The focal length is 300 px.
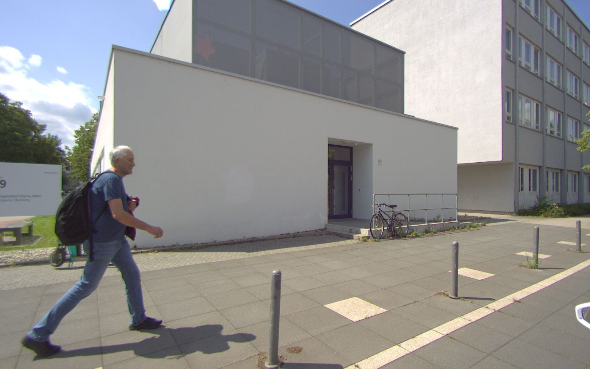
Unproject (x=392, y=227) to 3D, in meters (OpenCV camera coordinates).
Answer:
(2.83, 1.17, 8.98)

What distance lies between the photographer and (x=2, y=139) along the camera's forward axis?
4832 cm

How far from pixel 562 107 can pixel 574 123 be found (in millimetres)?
4154

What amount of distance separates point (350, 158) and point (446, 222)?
4.27 m

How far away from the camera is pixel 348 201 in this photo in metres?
12.5

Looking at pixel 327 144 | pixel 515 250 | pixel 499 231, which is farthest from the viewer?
pixel 327 144

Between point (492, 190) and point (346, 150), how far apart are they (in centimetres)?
1256

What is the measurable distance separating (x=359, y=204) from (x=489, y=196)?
12.4 m

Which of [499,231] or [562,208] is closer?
[499,231]

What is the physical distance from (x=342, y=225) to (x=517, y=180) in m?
16.7

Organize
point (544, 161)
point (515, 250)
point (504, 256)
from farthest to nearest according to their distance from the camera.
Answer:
point (544, 161)
point (515, 250)
point (504, 256)

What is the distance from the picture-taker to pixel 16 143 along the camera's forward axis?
47344 millimetres

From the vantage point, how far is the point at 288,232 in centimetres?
891

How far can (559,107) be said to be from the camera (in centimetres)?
2381

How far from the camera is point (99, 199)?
104 inches

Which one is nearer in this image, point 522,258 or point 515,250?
point 522,258

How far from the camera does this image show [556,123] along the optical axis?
24.0 meters

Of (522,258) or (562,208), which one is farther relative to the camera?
(562,208)

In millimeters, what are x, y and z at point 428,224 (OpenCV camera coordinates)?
(4466, 1235, 10271)

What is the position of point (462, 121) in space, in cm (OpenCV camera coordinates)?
(1045, -397, 1914)

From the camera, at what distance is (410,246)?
7367mm

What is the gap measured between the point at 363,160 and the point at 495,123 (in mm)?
10913

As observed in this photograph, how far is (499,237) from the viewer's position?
358 inches
